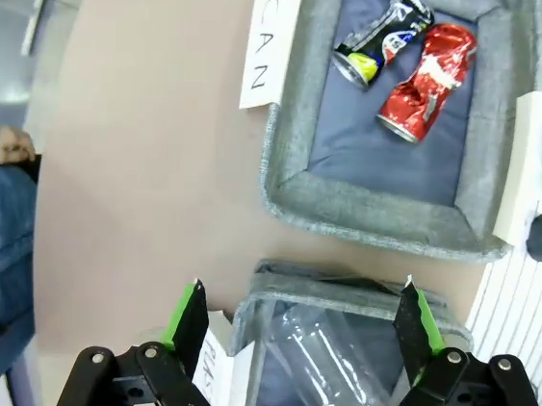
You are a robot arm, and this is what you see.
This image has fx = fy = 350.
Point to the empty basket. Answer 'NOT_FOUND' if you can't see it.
NOT_FOUND
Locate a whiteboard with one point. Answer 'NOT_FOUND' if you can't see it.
NOT_FOUND
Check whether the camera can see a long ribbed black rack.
nope
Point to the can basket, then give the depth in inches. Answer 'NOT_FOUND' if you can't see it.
column 373, row 219, 12.8 inches
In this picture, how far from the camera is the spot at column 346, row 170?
about 14.0 inches
